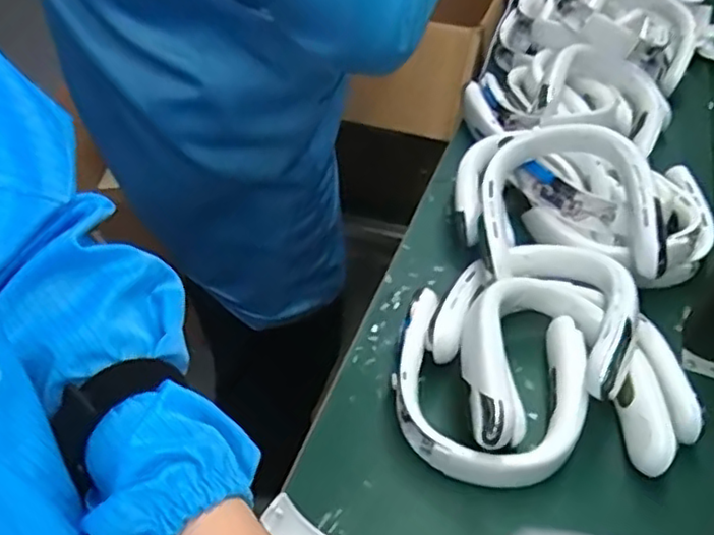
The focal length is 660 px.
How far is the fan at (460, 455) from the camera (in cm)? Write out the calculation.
Opposite edges: (432, 289), (432, 467)
Physical size ≈ 17.8 cm
Size in pixels = 467 − 289 = 178 px
Depth = focal length × physical size / size in pixels = 660 × 17.8 / 178 = 66.0 cm
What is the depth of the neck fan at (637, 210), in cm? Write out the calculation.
Opposite edges: (480, 201), (655, 201)
Physical size ≈ 20.0 cm
Size in pixels = 655 − 480 = 175 px
Depth = focal length × physical size / size in pixels = 660 × 20.0 / 175 = 75.4 cm
